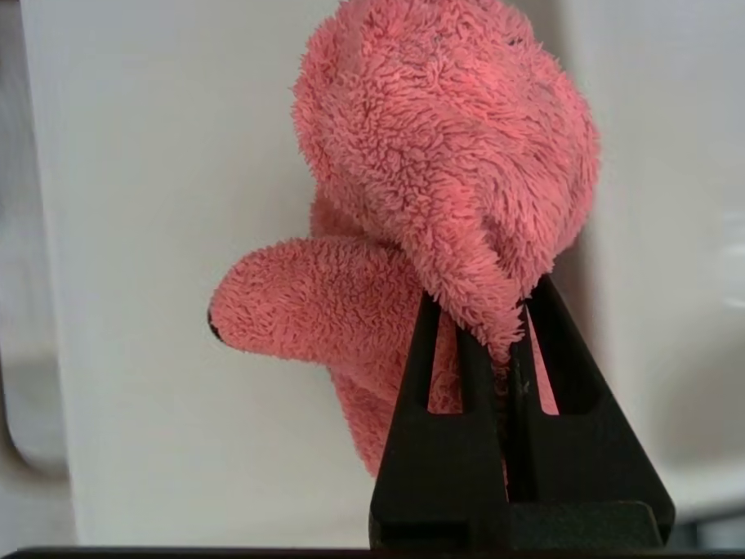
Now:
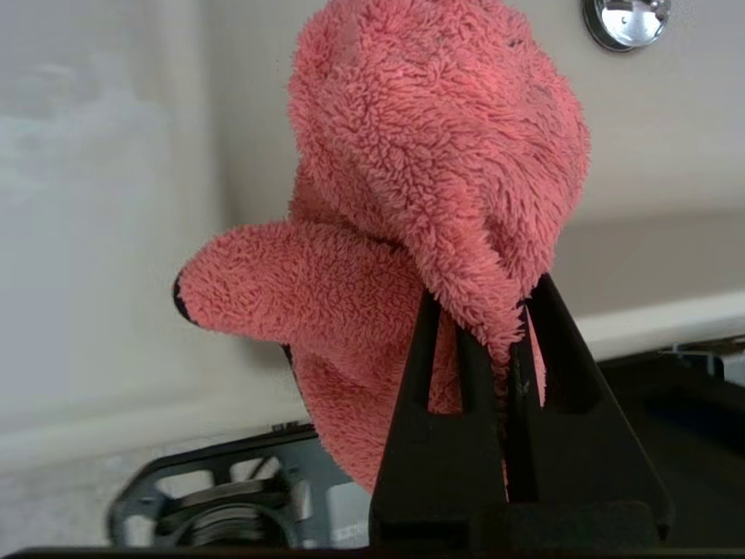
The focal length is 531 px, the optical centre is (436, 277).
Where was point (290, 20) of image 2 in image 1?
[590, 104]
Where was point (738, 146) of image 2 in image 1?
out of view
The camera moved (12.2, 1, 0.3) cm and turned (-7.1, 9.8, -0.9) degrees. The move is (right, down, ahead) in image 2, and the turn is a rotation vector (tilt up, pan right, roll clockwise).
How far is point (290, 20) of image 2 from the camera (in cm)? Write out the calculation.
Same point in image 1: (590, 104)
Lens distortion: small
Corrected for the turn = (590, 104) rotated by (7.1, -9.8, 0.9) degrees = (503, 37)
Disparity in x = 503 - 290 = 213 px
Pixels from centre = 503 - 436 = 67 px
Depth = (focal length · move right - pixels from centre · move ahead) / disparity = (531 · 12.2 - 67 · 0.3) / 213 = (6478.2 - 20.1) / 213 = 6458.1 / 213 = 30.3 cm
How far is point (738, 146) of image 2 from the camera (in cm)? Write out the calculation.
Same point in image 1: out of view, so can't triangulate
Depth by eye ≈ 44.1 cm
